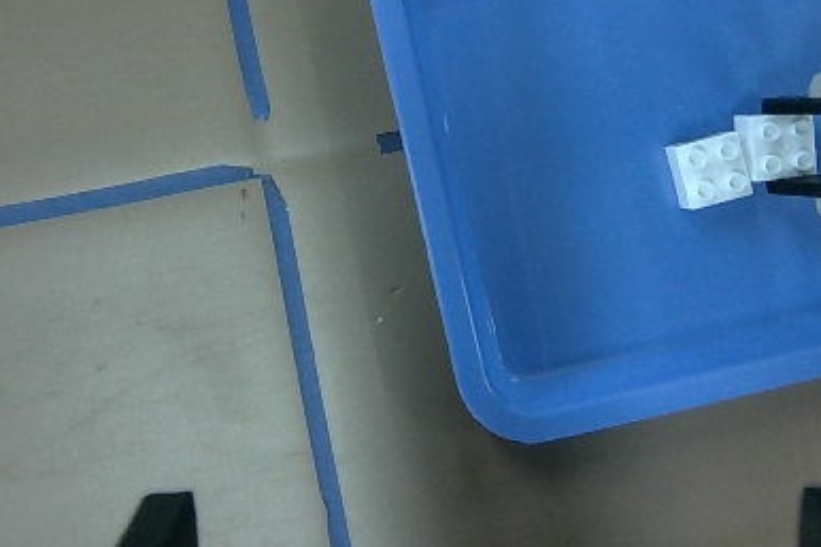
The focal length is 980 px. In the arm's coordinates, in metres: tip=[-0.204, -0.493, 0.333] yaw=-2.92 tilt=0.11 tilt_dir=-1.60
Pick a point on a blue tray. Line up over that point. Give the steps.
Blue tray: at (579, 15)
Going straight down, the gripper lands at: (436, 269)
Gap right in the image ≈ 0.075 m
Gap up in the image ≈ 0.124 m
Image right, in the arm's axes = (cos(yaw), sin(yaw)) = (cos(-2.92), sin(-2.92)) = (-0.976, -0.220)
Image up, in the arm's axes = (-sin(yaw), cos(yaw)) = (0.220, -0.976)
Move = gap right × image right + gap up × image up = 0.075 × (-0.976, -0.220) + 0.124 × (0.220, -0.976) = (-0.046, -0.138) m
Target = tip + move = (-0.204, -0.493) + (-0.046, -0.138) = (-0.250, -0.631) m
Length of the move = √((-0.046)² + (-0.138)²) = 0.145 m
Lined up already (within 0.02 m)? 0.145 ≥ 0.02, so no
